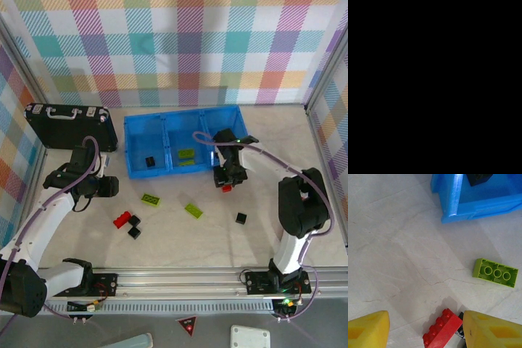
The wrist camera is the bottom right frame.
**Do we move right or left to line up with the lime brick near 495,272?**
right

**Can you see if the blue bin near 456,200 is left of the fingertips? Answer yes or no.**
no

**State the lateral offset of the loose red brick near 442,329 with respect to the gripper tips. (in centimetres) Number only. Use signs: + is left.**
-2.3

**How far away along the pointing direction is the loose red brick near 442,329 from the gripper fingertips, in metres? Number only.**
0.073

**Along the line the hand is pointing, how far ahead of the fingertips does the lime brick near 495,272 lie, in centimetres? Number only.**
13.7

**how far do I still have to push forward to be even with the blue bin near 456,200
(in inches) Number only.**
4.5

